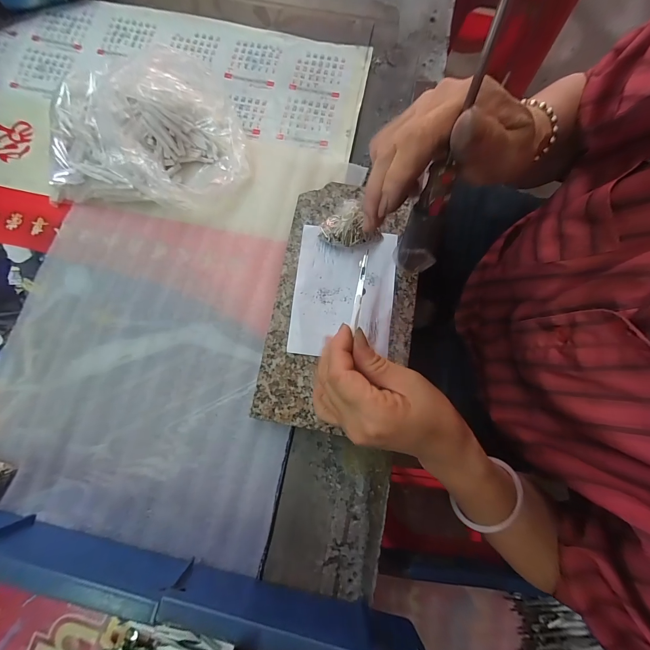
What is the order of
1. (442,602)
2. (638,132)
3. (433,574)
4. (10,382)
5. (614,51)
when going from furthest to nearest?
(442,602) > (433,574) > (10,382) > (614,51) > (638,132)

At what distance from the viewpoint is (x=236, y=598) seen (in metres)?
0.226

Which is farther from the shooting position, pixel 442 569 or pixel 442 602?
pixel 442 602

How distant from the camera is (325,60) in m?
0.381

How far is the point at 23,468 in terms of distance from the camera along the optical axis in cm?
28.2

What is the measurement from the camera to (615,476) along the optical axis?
22.0 cm

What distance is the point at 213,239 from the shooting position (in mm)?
331

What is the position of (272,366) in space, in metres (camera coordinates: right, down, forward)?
(-0.048, 0.038, 0.278)

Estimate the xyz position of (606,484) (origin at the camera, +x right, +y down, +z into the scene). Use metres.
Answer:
(0.194, 0.110, 0.210)

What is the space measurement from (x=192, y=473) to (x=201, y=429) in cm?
4.0

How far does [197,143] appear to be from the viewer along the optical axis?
1.116 ft

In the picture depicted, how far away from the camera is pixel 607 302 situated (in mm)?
228

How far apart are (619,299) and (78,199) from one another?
510 millimetres

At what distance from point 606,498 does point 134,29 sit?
0.680 metres

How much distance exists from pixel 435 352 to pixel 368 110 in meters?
0.374

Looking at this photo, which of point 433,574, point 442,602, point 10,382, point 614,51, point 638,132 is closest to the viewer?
point 638,132

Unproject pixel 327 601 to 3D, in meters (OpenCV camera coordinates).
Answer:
(0.002, 0.235, 0.258)

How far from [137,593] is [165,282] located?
0.256 m

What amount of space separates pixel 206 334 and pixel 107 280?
120 millimetres

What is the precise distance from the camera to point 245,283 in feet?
1.035

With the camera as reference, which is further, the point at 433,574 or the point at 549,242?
the point at 433,574

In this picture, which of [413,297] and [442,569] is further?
[442,569]

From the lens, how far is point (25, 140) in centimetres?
35.6
